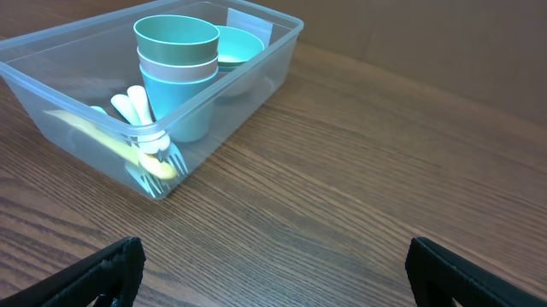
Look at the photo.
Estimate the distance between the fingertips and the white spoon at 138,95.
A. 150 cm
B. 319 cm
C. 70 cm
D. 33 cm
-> D.
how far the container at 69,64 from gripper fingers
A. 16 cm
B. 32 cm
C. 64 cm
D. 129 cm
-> B.
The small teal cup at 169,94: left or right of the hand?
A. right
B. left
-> B.
